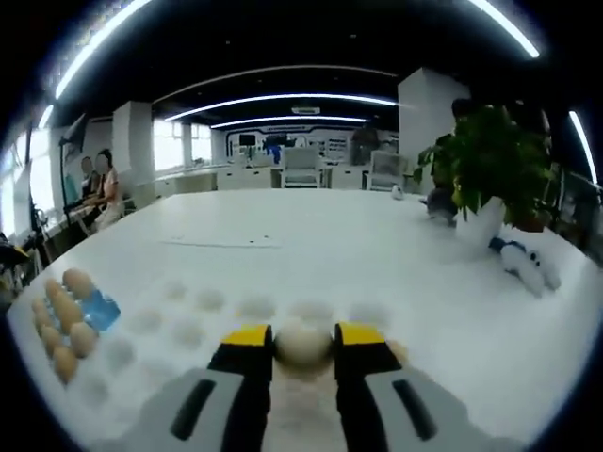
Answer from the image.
the egg near (301, 345) or the white tray near (188, 315) in front:
The egg.
depth of the spot at pixel (431, 214):
53 cm.
3D distance between the white tray near (188, 315) and the egg near (301, 345):
17 cm.
Distance (the spot at pixel (417, 210), the spot at pixel (366, 156)):
276 cm.
range to the spot at pixel (166, 94):
265 cm.
the spot at pixel (406, 94) camera depth:
251 cm.
the spot at pixel (417, 210) depth estimate:
61 cm.
the spot at pixel (431, 214) distance from the spot at pixel (299, 148):
200 cm.
